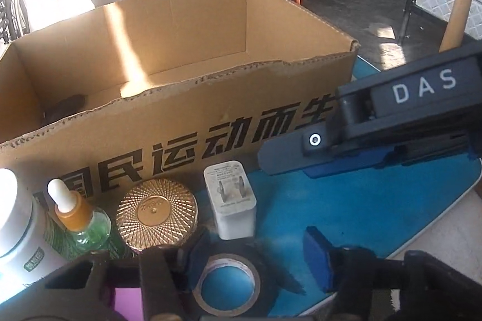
<question>To put a marker next to the white charger on the side nearest the green dropper bottle at (86,223), should it go on the right or left of the white charger in the photo?</question>
<answer>left</answer>
<question>If an outpainting tool extended the scene outward past the green dropper bottle at (86,223), away from the white charger, which border would grow, right or left?</question>
<answer>left</answer>
